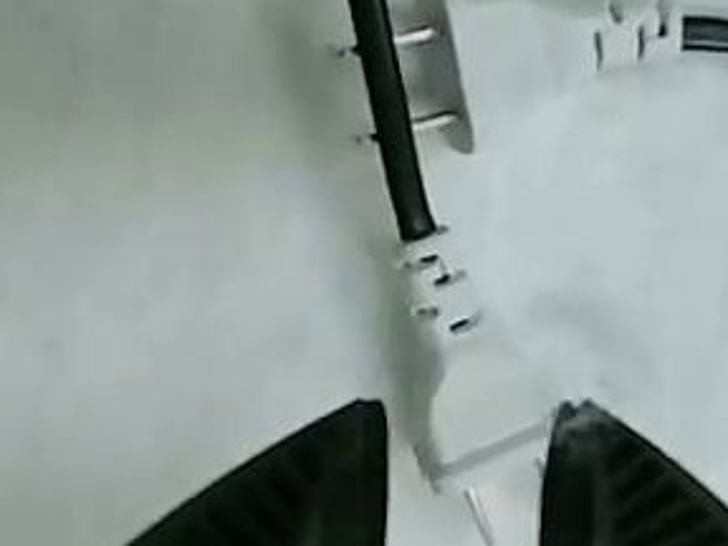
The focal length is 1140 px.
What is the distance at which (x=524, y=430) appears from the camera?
6.90 inches

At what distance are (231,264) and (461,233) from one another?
0.04m

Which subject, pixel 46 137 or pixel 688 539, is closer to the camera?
pixel 688 539

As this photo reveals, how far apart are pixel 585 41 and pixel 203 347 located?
0.07 meters

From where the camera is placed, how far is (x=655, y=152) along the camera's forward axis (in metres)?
0.17

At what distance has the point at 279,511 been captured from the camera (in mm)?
114

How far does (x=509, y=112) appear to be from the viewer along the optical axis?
16.2 centimetres

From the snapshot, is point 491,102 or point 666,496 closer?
point 666,496

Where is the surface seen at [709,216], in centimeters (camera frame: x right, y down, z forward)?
(5.3, -0.9, 17.6)

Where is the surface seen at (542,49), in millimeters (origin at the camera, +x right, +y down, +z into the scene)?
(25, -32, 161)

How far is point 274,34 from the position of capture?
0.17 meters

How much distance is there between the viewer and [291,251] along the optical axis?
171 millimetres

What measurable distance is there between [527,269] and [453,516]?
41 mm

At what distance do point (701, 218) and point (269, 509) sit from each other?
0.09 metres

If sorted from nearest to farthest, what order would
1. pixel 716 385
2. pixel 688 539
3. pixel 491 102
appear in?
pixel 688 539 < pixel 491 102 < pixel 716 385

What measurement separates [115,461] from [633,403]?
0.263 feet

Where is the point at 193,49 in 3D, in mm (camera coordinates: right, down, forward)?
(-24, -32, 165)

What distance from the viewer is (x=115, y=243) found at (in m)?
0.17

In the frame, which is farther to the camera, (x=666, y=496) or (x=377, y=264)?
(x=377, y=264)

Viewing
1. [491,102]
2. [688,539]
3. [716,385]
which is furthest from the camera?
[716,385]

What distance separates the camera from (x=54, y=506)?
174mm

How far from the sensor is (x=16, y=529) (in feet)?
0.57

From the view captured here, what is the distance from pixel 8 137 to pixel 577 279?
3.37 inches
